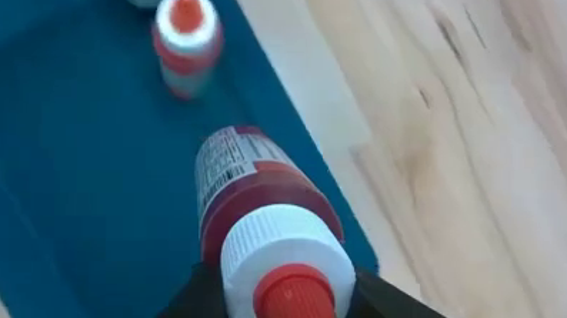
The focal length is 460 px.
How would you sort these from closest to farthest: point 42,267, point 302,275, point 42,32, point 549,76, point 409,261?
point 302,275 → point 42,267 → point 42,32 → point 409,261 → point 549,76

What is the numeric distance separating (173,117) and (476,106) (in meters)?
0.21

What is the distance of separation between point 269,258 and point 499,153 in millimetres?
305

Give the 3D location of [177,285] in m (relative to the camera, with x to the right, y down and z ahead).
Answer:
(-0.072, 0.086, 0.303)

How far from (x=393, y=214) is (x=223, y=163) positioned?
22.4 centimetres

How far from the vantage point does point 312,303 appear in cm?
8.3

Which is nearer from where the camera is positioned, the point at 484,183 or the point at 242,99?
the point at 242,99

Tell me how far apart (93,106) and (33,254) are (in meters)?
0.10

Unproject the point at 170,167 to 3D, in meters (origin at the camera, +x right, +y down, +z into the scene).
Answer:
(-0.076, 0.006, 0.308)

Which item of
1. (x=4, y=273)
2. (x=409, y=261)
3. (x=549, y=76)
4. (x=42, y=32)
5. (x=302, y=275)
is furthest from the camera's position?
(x=549, y=76)

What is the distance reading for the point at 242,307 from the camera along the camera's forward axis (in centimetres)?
9.0

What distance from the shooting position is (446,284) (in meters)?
0.34

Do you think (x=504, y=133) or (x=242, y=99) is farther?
(x=504, y=133)

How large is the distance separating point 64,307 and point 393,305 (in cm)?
26.0

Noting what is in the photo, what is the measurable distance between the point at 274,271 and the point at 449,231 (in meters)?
0.28

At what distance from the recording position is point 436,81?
1.133ft

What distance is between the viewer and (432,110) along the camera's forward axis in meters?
0.34

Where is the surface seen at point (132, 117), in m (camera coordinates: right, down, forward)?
(-0.101, -0.028, 0.306)

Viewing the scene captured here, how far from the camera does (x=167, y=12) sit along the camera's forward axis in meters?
0.21

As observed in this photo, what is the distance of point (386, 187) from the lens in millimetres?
334

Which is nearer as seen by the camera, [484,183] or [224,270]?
[224,270]

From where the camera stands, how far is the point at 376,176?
0.33 m

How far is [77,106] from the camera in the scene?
300 millimetres
